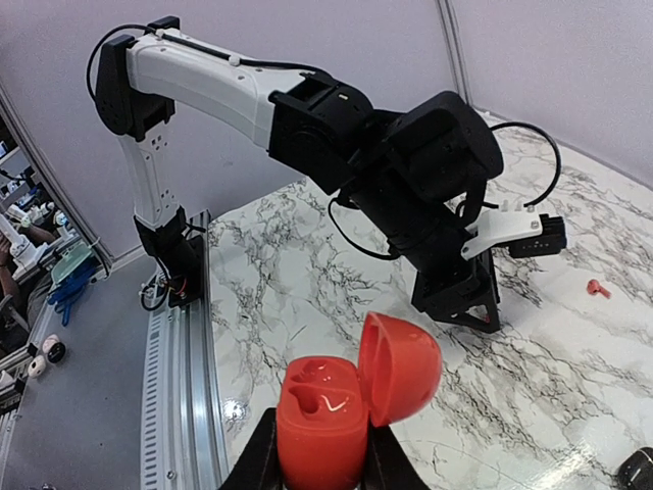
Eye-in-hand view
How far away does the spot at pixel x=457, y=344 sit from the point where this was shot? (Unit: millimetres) 345 millimetres from the camera.
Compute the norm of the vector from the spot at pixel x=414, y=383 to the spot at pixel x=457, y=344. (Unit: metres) ~0.314 metres
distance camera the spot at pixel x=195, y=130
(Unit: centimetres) It's roughly 72.2 centimetres from the lens.
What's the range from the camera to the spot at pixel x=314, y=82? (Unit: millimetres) Its depth is about 267 millimetres.
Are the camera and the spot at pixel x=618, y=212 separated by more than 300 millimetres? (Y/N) Y
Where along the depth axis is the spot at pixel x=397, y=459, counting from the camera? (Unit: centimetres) That's 6.6 centimetres.
